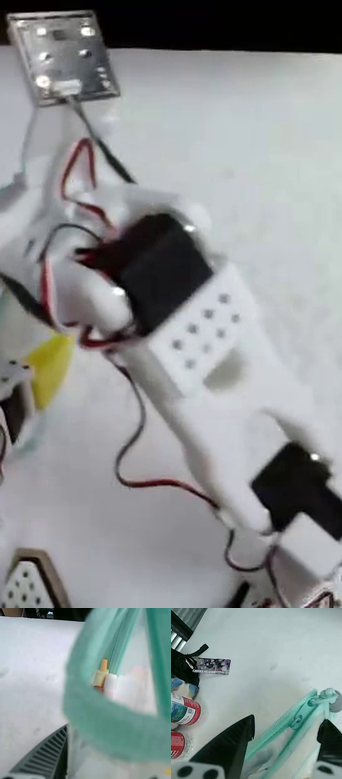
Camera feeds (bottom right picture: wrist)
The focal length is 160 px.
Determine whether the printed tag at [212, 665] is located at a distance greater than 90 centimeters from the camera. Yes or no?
No
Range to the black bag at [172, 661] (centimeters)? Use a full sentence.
The camera is separated from the black bag at [172, 661] by 44.7 centimeters.
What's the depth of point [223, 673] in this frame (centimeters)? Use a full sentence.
Along the camera's viewing axis, point [223, 673] is 48.2 centimeters out.
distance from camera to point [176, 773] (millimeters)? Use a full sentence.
Point [176, 773] appears at a camera distance of 74 millimeters.
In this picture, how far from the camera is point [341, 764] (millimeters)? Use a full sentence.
Seen from the camera, point [341, 764] lies at a depth of 80 millimeters.
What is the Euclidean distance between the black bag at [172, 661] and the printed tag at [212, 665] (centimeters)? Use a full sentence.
The direct distance between the black bag at [172, 661] and the printed tag at [212, 665] works out to 10.6 centimeters.
